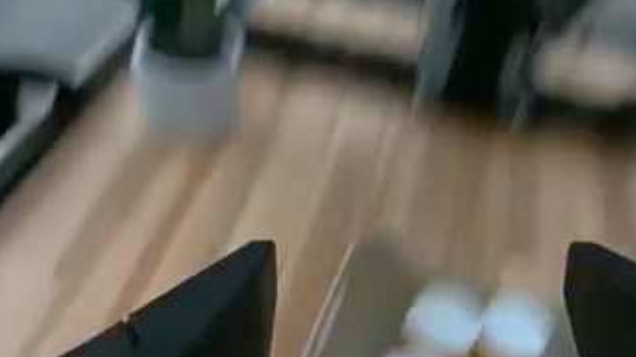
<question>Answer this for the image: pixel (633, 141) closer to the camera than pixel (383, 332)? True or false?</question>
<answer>false</answer>
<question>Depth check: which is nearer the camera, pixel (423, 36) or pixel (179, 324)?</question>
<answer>pixel (179, 324)</answer>
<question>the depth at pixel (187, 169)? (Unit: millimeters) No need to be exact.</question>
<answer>584 mm</answer>
